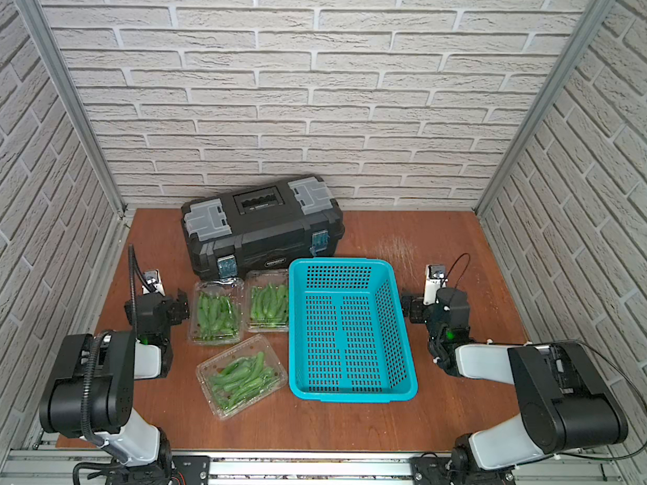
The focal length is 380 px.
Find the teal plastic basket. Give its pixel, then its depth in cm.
(348, 336), 94.9 cm
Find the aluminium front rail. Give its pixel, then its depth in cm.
(71, 481), 69.1 cm
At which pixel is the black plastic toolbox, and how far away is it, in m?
(266, 227), 0.956 m
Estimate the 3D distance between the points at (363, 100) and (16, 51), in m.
0.787
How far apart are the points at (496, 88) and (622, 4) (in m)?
0.258
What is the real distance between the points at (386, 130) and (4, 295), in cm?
99.2
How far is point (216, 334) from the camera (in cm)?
92.2
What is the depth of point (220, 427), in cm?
81.8
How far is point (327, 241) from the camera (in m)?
1.013
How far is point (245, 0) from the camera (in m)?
0.806
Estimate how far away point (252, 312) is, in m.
0.979
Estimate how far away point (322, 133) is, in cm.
106.8
